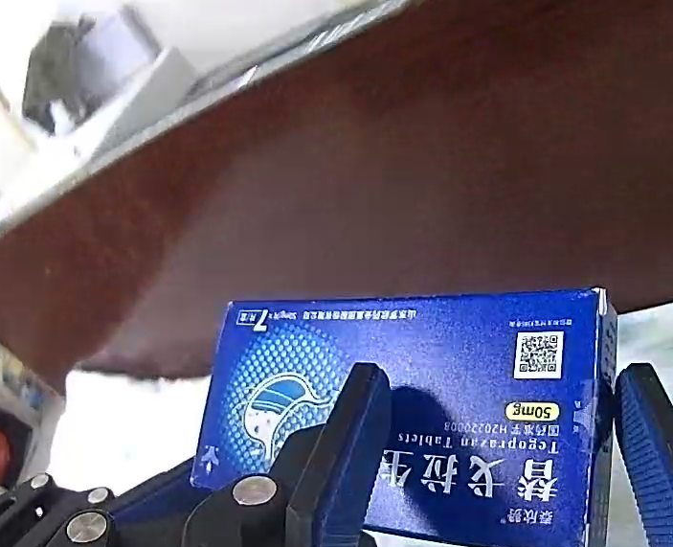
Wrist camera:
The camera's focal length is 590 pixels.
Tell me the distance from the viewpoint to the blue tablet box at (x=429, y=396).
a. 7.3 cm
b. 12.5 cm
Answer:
b. 12.5 cm
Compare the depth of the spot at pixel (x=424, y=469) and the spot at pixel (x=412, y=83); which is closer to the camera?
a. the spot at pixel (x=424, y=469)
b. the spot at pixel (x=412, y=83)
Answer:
a. the spot at pixel (x=424, y=469)
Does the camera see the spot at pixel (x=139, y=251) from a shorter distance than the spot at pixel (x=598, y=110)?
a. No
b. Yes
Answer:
a. No
